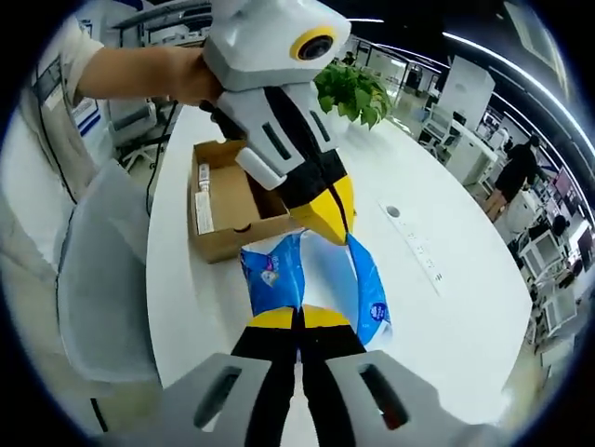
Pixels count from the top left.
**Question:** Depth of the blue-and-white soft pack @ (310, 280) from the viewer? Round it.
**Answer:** The z-distance from the camera to the blue-and-white soft pack @ (310, 280) is 13cm.

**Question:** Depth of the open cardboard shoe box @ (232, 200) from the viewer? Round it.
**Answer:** The z-distance from the camera to the open cardboard shoe box @ (232, 200) is 43cm.

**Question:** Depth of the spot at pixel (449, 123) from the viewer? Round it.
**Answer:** The z-distance from the camera to the spot at pixel (449, 123) is 203cm.

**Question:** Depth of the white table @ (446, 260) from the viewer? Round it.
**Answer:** The z-distance from the camera to the white table @ (446, 260) is 40cm.

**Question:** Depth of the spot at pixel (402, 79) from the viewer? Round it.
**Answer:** The z-distance from the camera to the spot at pixel (402, 79) is 394cm.

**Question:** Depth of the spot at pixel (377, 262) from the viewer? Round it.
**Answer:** The z-distance from the camera to the spot at pixel (377, 262) is 38cm.

